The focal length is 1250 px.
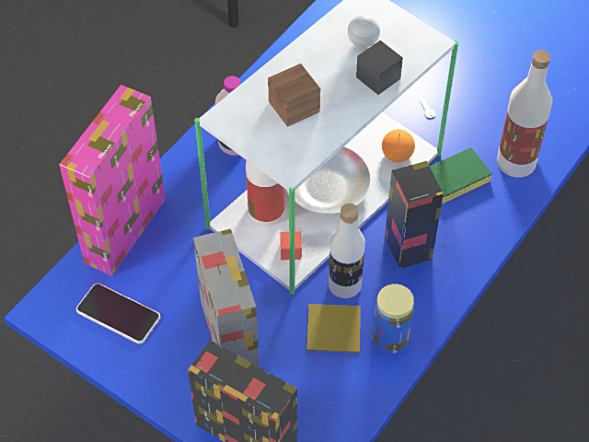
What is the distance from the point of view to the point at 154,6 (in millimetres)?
3605

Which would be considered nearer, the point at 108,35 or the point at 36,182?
the point at 36,182

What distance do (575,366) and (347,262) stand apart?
1.02 meters

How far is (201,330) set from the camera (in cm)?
220.6

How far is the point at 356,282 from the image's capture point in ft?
7.25

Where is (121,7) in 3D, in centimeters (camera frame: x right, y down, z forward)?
(-50.0, -61.4, 360.3)

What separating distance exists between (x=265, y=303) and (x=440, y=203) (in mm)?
362

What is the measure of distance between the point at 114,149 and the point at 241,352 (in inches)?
15.70

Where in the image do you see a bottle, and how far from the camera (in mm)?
(525, 121), 2259 mm

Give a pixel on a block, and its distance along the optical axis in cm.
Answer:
[379,67], 206.4 cm

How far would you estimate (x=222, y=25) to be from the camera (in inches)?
140.32

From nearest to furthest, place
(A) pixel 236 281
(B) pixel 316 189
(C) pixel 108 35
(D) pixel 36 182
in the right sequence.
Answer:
(A) pixel 236 281
(B) pixel 316 189
(D) pixel 36 182
(C) pixel 108 35

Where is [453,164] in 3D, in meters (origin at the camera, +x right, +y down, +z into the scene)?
(0.302, -0.108, 2.382)

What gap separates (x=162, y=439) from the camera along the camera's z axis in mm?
2838

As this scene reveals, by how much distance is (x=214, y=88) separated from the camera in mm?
3430

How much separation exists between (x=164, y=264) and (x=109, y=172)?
26.6cm

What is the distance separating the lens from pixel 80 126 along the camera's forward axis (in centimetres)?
335.4

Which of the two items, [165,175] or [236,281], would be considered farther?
[165,175]

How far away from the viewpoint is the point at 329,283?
2.25 meters
